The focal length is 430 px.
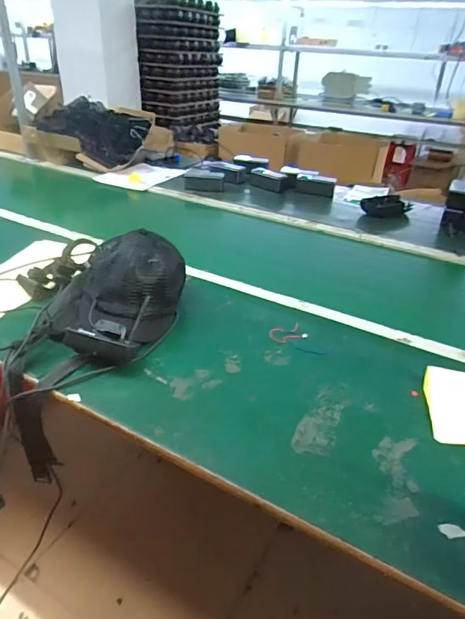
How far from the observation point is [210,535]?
1.224 m

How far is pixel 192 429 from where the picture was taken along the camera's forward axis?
56.9 cm

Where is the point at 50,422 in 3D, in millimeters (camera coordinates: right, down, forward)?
(-582, 360, 1386)

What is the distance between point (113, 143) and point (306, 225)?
2.836 feet

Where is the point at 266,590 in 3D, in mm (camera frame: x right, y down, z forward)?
(89, 736, 1134)

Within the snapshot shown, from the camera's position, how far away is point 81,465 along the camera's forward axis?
135.7cm

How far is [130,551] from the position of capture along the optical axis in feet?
3.986

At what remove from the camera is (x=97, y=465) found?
135.7 cm

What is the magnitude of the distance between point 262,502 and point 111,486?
0.997 m

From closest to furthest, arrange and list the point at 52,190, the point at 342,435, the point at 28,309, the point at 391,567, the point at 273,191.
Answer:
the point at 391,567
the point at 342,435
the point at 28,309
the point at 273,191
the point at 52,190

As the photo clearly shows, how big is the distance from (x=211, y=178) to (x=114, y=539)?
1165 mm

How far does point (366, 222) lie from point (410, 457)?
954mm

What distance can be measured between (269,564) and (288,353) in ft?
2.509

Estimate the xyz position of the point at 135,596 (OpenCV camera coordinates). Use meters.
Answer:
(-0.249, 0.735, 1.107)

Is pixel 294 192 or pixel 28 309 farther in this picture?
pixel 294 192

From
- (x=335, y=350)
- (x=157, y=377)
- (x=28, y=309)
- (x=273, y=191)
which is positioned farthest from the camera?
(x=273, y=191)

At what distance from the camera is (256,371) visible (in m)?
0.665

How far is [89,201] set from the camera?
1.756 meters

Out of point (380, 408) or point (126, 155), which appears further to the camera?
point (126, 155)

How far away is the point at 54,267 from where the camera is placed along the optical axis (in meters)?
0.833

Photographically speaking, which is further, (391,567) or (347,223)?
(347,223)

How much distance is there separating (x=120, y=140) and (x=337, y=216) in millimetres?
887

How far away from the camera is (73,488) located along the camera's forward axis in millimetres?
1338
